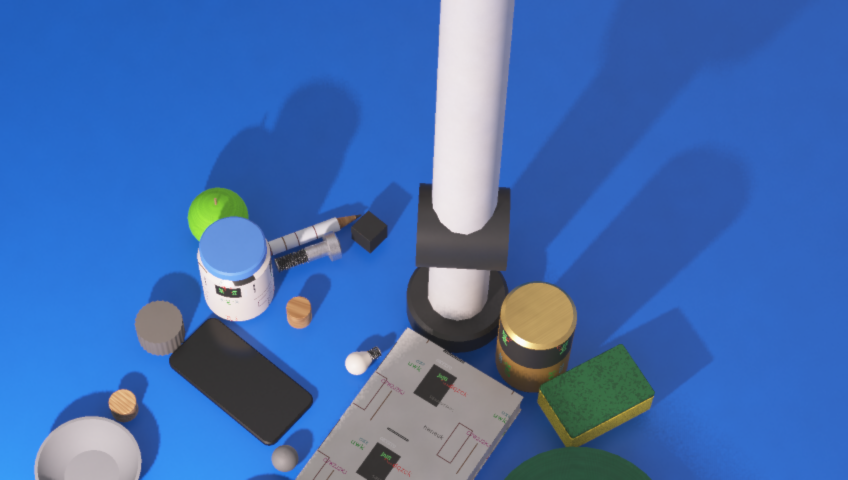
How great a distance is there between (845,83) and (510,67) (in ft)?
1.218

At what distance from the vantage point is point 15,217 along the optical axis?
196.7 cm

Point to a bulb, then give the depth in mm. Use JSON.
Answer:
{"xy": [361, 360], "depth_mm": 1871}

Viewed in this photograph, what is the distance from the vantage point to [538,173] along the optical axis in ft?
6.575

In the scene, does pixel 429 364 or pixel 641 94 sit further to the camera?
pixel 641 94

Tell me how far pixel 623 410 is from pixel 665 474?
0.078 m

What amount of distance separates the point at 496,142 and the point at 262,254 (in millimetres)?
305

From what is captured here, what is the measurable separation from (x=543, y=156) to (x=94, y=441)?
566 millimetres

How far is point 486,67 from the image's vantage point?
1567mm

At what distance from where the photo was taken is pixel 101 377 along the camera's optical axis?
1.881 metres

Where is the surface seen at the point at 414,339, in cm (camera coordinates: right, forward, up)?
(-1.0, 187.2, -10.0)

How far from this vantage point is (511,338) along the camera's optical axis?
5.883 feet

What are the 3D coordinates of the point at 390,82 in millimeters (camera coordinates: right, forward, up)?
(-37, 2056, 174)

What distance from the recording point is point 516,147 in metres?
2.019

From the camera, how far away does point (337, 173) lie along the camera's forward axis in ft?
6.560

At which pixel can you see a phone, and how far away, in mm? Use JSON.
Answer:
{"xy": [241, 381], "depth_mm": 1873}

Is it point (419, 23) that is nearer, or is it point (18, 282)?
point (18, 282)

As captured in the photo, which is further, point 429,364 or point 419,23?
point 419,23

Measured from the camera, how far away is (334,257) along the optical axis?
1.930 metres
